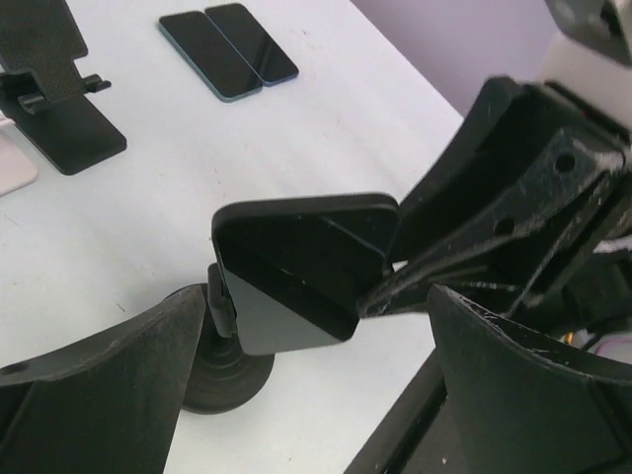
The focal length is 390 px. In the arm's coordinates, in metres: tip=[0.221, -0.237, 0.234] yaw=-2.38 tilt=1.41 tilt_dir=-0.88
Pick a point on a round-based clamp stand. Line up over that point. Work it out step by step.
Round-based clamp stand: pixel (227, 377)
Where the gripper would land: (274, 325)
Gap right in the image ≈ 0.006 m (measured parallel to the ground, though from here the point appears left of the landing spot)
Gap up in the image ≈ 0.001 m
Image right, in the arm's axes = (cos(yaw), sin(yaw)) = (cos(-2.38), sin(-2.38)) = (-0.724, -0.690)
Image up, in the arm's axes = (-sin(yaw), cos(yaw)) = (0.690, -0.724)
Move = gap right * image right + gap up * image up = 0.006 * (-0.724, -0.690) + 0.001 * (0.690, -0.724) = (-0.004, -0.005) m
Goal = tip + move = (0.221, -0.237) + (-0.004, -0.005) = (0.217, -0.242) m
Length of the move = sqrt((-0.004)^2 + (-0.005)^2) = 0.006 m
Lined up already (within 0.02 m)? 0.006 < 0.02, so yes
